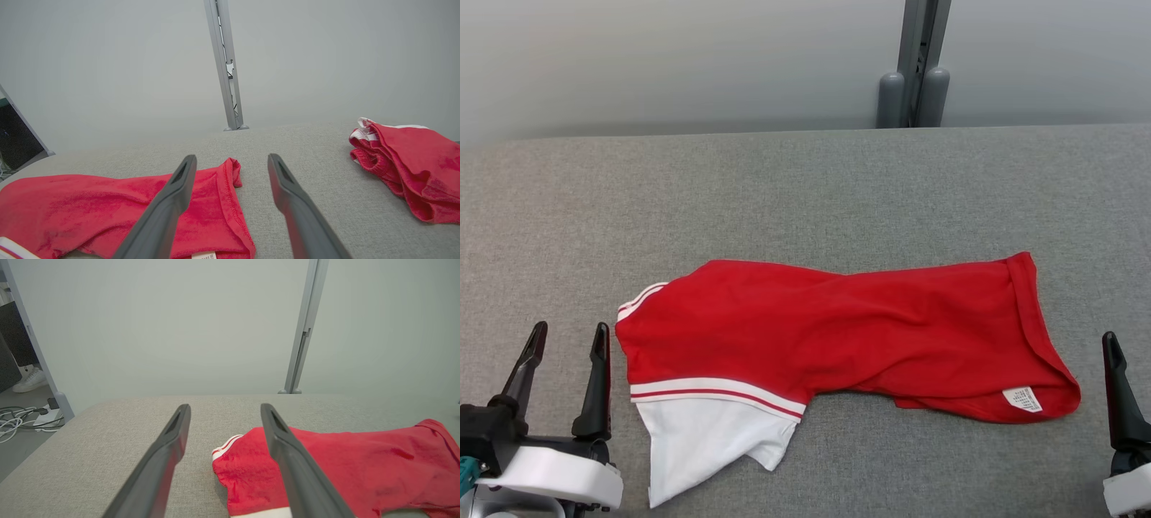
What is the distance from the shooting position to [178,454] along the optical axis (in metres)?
0.080

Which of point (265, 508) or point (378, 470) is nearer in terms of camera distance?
point (265, 508)

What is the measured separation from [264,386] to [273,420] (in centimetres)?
71.0

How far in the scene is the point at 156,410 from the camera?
1.278 ft

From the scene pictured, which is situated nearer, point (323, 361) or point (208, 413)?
point (208, 413)

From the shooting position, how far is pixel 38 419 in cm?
96.8

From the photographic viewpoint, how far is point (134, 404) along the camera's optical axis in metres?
0.421

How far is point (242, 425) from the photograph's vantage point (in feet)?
1.101

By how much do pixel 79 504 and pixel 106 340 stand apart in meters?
0.620

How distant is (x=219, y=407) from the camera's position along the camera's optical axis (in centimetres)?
40.1

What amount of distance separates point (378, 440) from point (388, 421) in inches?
7.43

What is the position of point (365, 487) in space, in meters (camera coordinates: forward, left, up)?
(0.182, -0.145, -0.098)

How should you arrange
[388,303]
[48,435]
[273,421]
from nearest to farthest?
1. [273,421]
2. [388,303]
3. [48,435]

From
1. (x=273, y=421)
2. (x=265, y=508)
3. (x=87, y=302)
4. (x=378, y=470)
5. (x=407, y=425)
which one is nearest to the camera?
(x=273, y=421)

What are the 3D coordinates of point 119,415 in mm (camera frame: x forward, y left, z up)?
(375, 238, -40)

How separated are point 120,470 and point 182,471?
0.291 ft

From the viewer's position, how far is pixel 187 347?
677 mm

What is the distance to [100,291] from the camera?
0.562 meters

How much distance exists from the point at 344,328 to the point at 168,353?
705mm

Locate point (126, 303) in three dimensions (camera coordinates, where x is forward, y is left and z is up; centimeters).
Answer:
(58.9, 35.4, 31.9)

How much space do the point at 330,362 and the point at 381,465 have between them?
25.70 inches

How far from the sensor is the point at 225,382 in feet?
2.492
